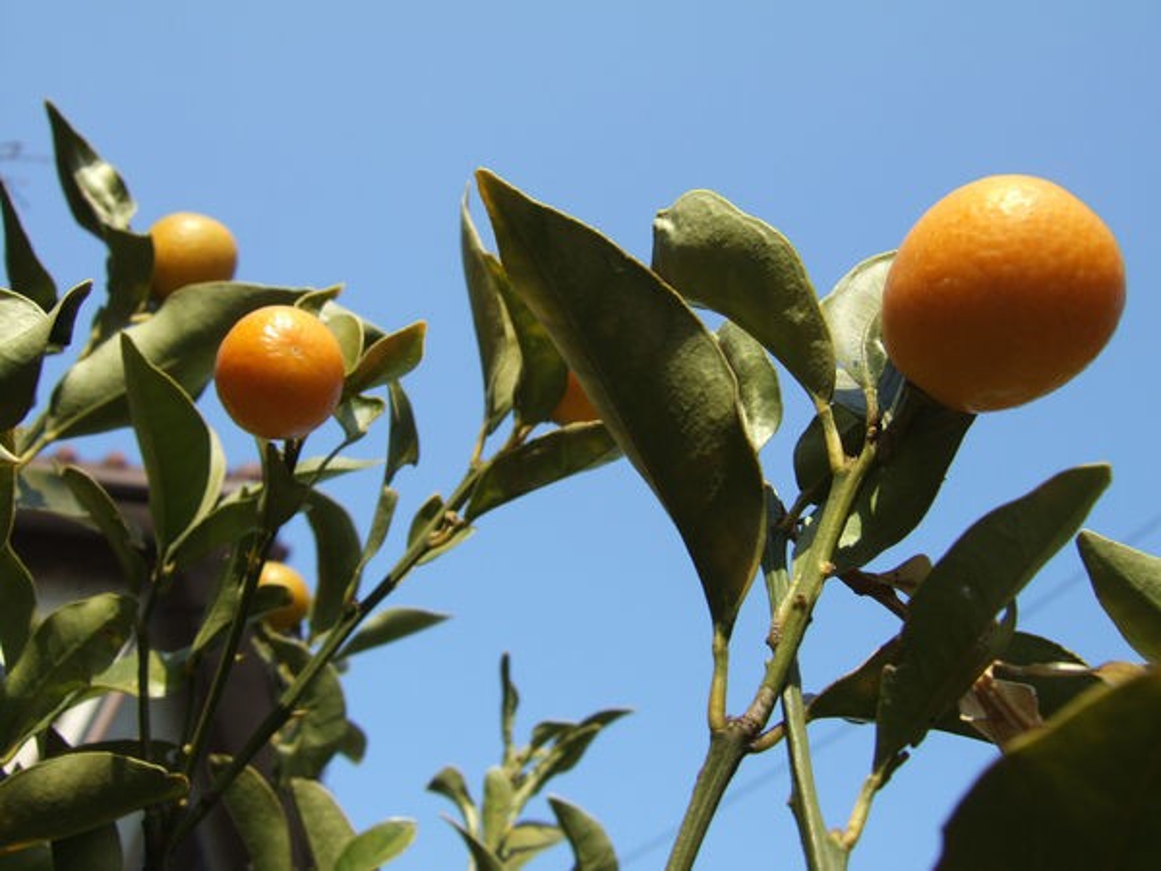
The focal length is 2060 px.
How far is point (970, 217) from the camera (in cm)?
23.5
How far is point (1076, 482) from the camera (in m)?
0.22
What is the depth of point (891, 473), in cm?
25.3
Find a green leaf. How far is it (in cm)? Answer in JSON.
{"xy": [645, 384], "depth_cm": 24.6}
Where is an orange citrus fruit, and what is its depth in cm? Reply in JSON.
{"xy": [1001, 293], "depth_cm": 23.3}
